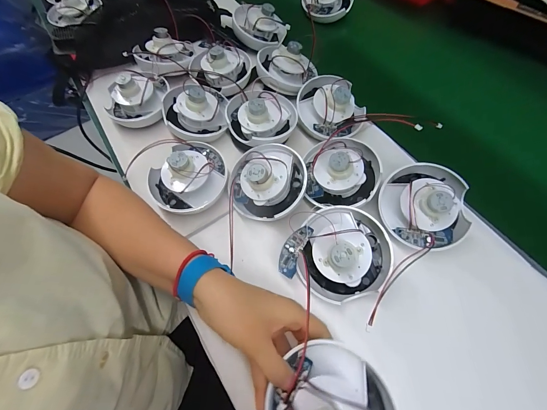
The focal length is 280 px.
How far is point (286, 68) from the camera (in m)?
0.436
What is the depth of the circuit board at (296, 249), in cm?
32.7
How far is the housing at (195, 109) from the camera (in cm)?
42.2
